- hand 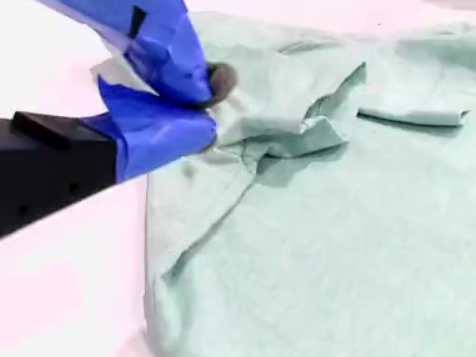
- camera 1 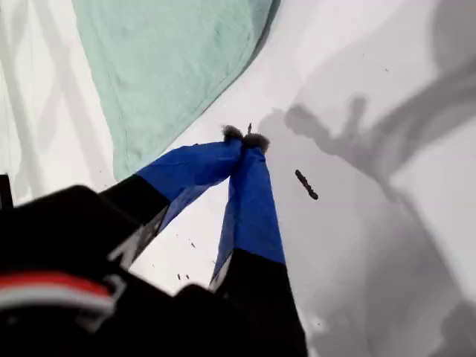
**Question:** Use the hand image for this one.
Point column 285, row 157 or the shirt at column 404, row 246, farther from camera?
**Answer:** Point column 285, row 157.

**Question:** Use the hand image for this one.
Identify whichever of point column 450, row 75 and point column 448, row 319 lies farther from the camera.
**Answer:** Point column 450, row 75.

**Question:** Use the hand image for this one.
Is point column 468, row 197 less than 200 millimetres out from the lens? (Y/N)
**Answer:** Y.

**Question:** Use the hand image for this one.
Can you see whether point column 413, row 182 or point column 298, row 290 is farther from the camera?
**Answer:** Point column 413, row 182.

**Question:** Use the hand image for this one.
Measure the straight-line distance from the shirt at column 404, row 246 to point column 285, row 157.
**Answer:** Approx. 43 millimetres.

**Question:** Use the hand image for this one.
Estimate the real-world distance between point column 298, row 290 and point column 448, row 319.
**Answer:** Approx. 29 millimetres.

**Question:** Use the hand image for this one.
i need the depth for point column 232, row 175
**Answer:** Approx. 140 millimetres.

